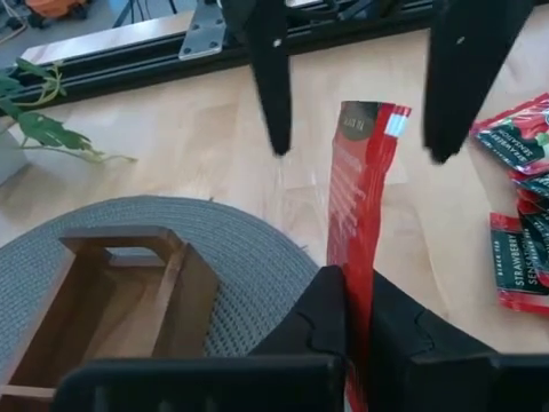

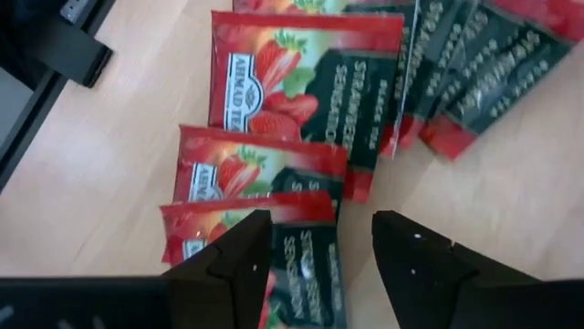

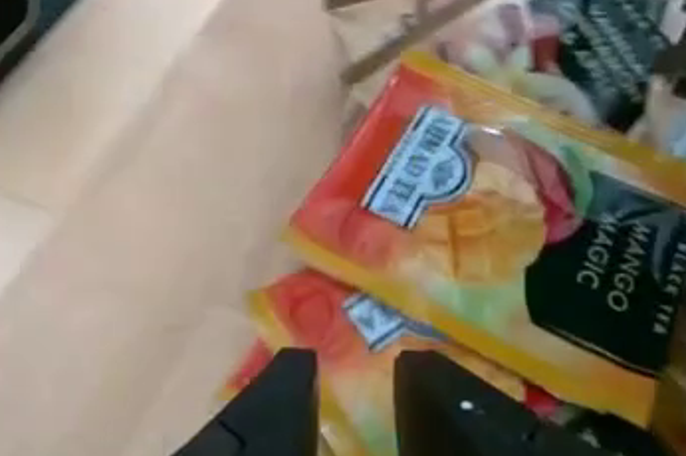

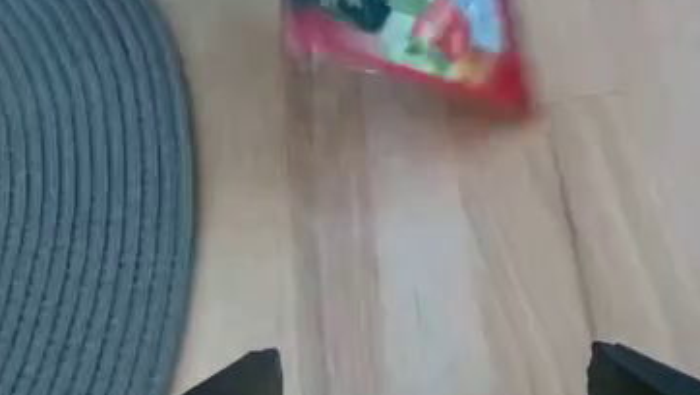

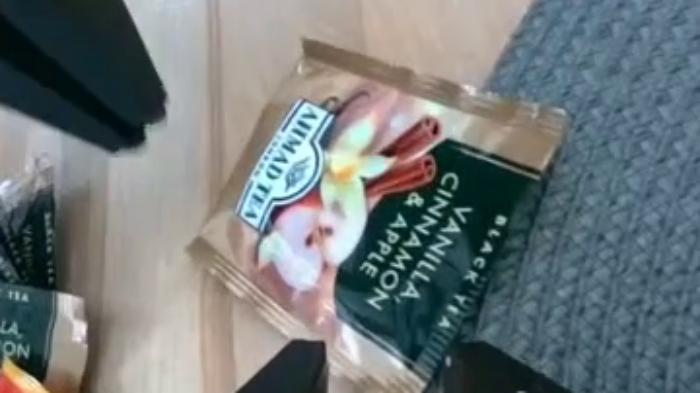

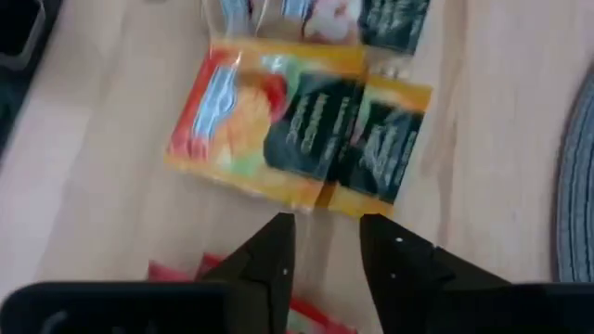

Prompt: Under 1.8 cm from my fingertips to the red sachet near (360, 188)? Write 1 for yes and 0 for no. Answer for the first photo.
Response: 0

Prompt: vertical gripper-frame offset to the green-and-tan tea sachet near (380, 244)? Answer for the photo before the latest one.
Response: 0.8 cm up

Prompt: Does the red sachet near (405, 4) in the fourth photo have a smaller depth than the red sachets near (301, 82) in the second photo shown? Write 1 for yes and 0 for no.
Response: 0

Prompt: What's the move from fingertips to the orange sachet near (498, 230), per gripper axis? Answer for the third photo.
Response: 3.1 cm right, then 1.4 cm up, then 2.9 cm forward

